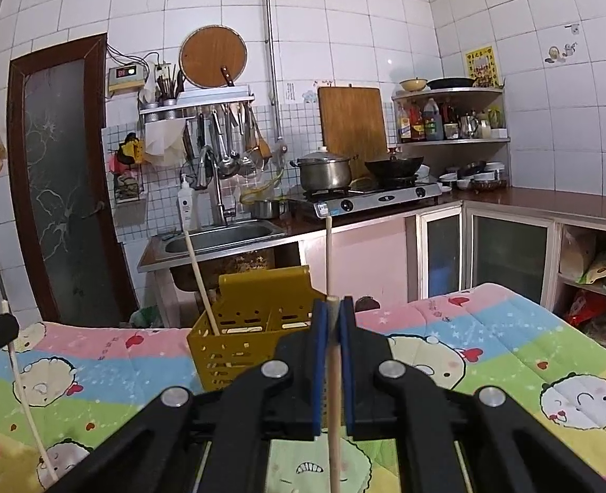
How far from the camera would you say pixel (522, 269) is?
A. 1.2ft
B. 4.2ft
C. 2.3ft
B.
Measure how far pixel (381, 482) and pixel (63, 170) are from each other.
A. 6.0ft
B. 1.8ft
C. 11.0ft
D. 3.3ft
A.
For this image, is pixel (381, 482) less than 0.3ft away from the camera?
A. No
B. Yes
A.
What's the distance from my viewpoint to pixel (281, 162)?
A. 5.6ft
B. 16.6ft
C. 9.6ft
A.
What's the camera's distance to pixel (90, 201)?
A. 3.2ft
B. 7.0ft
C. 4.7ft
C.
How far off is pixel (183, 188) from whoever took this picture?
A. 10.4ft
B. 5.0ft
C. 2.4ft
B.
